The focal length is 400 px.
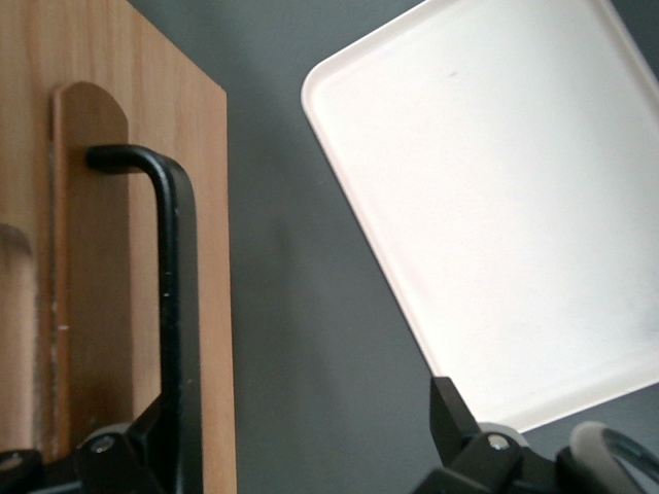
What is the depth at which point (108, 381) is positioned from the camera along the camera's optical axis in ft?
0.446

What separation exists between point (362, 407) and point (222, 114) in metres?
0.286

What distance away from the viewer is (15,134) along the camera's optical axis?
4.70 inches

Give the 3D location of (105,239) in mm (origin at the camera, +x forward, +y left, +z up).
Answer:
(142, 82, 3)

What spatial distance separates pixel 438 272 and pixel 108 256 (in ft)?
0.929

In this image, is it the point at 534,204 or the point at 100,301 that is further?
the point at 534,204

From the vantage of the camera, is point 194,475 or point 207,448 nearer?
point 194,475

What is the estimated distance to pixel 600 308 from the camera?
1.108 feet

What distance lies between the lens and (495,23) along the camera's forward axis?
1.157ft

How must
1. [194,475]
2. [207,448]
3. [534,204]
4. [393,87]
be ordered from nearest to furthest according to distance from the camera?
[194,475], [207,448], [534,204], [393,87]

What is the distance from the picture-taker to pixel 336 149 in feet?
1.248

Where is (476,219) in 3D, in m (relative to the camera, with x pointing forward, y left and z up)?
(0.357, -0.128, 0.025)

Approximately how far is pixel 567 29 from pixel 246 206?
33.2 cm

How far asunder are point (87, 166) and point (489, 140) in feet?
1.052

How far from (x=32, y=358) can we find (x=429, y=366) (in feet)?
1.032

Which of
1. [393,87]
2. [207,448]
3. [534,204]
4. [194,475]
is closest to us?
[194,475]

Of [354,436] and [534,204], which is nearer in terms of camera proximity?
[534,204]

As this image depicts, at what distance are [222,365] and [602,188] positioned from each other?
1.102ft

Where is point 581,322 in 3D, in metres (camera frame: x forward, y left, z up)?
(0.341, -0.214, -0.065)

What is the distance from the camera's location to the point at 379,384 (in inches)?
14.75

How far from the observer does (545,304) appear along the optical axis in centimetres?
34.6

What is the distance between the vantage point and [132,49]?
171mm

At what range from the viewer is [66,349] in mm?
122
